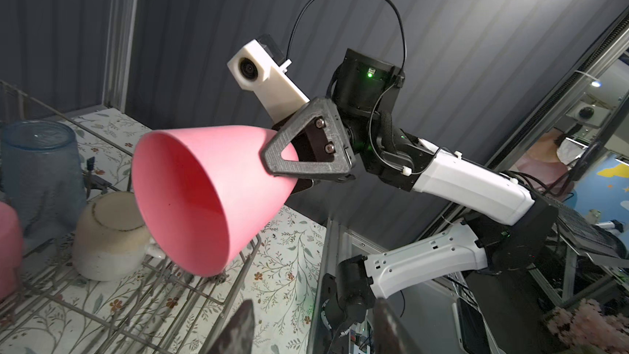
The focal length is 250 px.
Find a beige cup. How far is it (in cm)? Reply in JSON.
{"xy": [114, 242], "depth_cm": 31.6}
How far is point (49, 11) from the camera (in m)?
0.497
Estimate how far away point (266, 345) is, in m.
0.428
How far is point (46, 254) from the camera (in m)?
0.374
